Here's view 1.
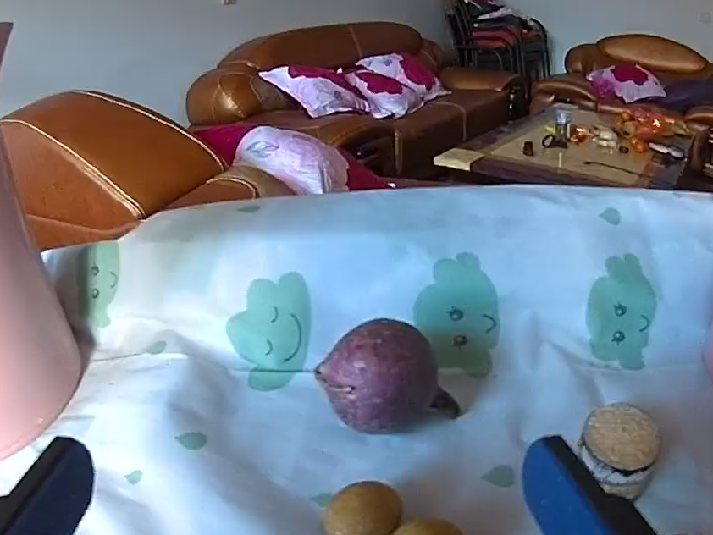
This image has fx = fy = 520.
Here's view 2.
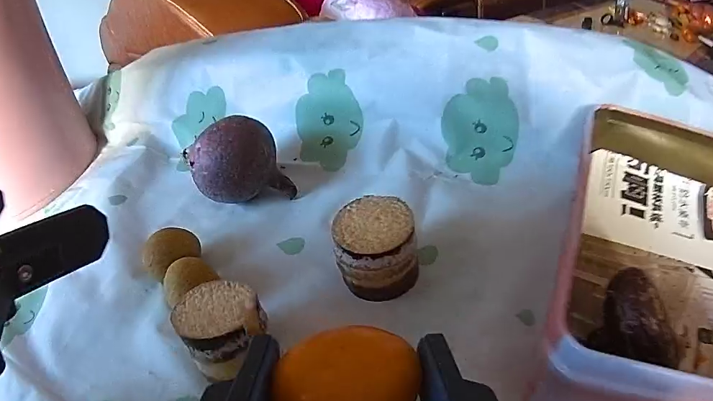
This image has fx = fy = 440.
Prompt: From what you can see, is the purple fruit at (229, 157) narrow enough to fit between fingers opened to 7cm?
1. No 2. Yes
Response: 2.

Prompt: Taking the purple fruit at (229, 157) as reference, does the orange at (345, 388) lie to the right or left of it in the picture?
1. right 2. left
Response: 1.

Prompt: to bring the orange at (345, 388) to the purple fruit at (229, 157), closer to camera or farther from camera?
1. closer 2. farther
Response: 2.

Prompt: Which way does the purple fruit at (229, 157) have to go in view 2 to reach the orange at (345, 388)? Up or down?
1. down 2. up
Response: 1.

